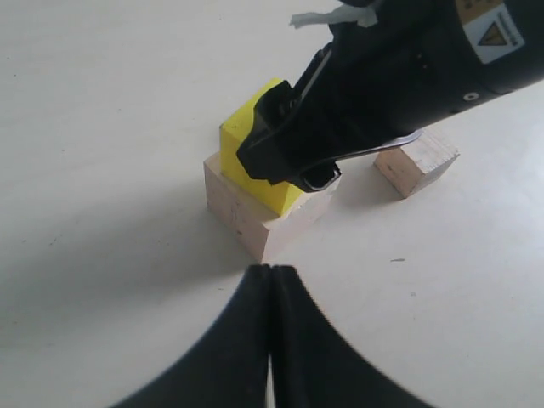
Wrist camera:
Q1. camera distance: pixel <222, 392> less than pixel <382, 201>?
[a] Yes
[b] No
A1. [a] Yes

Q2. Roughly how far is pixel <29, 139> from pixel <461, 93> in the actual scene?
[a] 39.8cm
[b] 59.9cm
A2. [a] 39.8cm

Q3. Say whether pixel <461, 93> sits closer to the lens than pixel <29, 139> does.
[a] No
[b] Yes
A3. [b] Yes

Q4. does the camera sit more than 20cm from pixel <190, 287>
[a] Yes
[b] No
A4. [a] Yes

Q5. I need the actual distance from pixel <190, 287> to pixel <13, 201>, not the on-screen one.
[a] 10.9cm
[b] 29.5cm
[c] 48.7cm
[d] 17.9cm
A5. [d] 17.9cm

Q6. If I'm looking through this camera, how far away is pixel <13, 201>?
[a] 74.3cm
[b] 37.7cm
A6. [b] 37.7cm

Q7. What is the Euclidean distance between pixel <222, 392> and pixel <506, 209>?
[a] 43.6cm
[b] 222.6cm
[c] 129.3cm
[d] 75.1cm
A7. [a] 43.6cm

